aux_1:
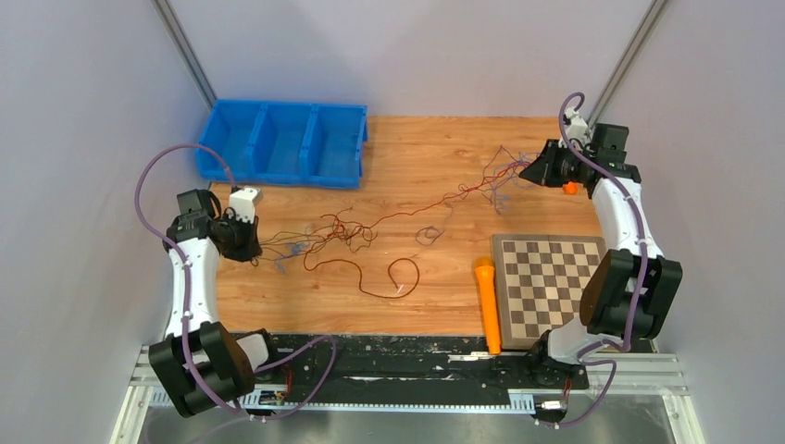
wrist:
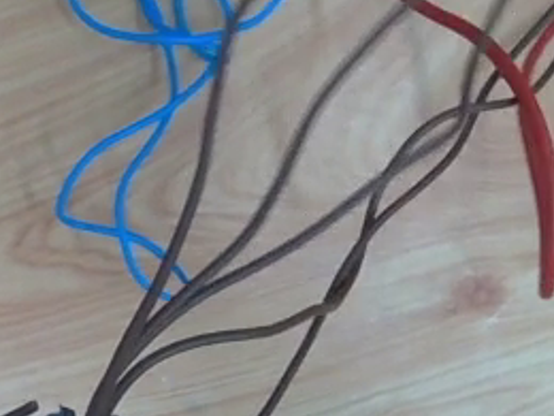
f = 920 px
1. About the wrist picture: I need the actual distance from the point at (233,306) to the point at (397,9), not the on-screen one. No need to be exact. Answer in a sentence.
distance from the point at (233,306) to the point at (397,9) is roughly 9 centimetres
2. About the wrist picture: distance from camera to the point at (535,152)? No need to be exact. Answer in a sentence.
The range from the camera to the point at (535,152) is 28 centimetres.
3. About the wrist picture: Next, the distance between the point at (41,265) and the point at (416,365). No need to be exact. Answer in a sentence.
The distance from the point at (41,265) to the point at (416,365) is 12 centimetres.
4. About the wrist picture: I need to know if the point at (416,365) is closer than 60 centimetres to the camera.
yep
